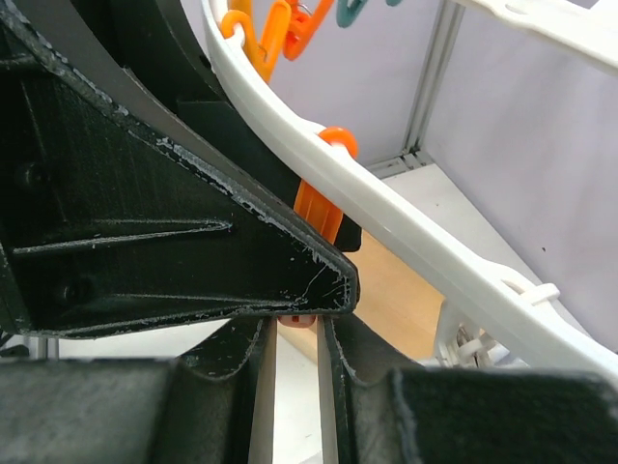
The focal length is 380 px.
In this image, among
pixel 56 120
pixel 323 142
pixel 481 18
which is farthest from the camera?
pixel 481 18

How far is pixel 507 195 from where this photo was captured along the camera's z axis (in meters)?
0.622

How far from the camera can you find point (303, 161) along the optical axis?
10.2 cm

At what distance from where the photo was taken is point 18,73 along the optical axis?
2.89 inches

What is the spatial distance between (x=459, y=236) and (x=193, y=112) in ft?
1.991

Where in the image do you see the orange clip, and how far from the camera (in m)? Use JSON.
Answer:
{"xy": [319, 208], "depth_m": 0.109}

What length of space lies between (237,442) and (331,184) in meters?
0.063

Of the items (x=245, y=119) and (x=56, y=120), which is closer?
(x=56, y=120)

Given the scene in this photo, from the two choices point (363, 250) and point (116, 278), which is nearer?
point (116, 278)

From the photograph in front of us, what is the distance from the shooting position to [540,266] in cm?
59.9

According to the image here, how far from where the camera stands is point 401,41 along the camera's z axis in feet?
2.029

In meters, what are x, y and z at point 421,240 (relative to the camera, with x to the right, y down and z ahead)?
(0.027, 0.001, 0.092)

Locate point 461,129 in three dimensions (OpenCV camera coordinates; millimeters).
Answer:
(274, -191, 678)

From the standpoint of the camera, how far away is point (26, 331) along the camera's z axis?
0.089 metres

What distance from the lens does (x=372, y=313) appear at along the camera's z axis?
55.3 centimetres

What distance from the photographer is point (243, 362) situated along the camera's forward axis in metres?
0.070

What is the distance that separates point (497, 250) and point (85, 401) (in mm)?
687
